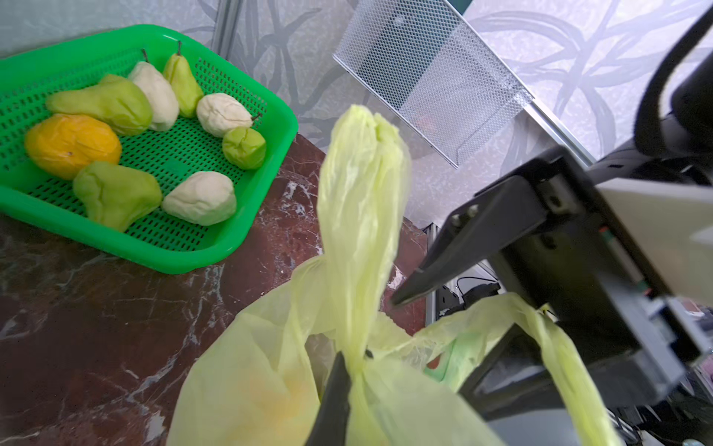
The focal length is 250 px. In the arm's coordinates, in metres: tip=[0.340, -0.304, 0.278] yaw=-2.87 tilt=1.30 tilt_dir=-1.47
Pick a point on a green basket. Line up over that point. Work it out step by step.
Green basket: at (152, 152)
Where the gripper would land: (219, 443)
Gap right in the picture ≈ -0.213 m
Gap up in the picture ≈ 0.311 m
Picture right, in the arm's axes = (cos(yaw), sin(yaw)) = (cos(-2.87), sin(-2.87)) = (-0.963, -0.268)
Picture up, in the arm's axes = (-sin(yaw), cos(yaw)) = (0.268, -0.963)
Move = gap right × picture right + gap up × picture up = -0.213 × (-0.963, -0.268) + 0.311 × (0.268, -0.963) = (0.288, -0.242) m
New position = tip + move = (0.340, -0.304) + (0.288, -0.242) = (0.628, -0.546) m
Length of the move = √(0.288² + (-0.242)²) = 0.376 m
Lined up to begin with (within 0.02 m)? 0.376 ≥ 0.02, so no
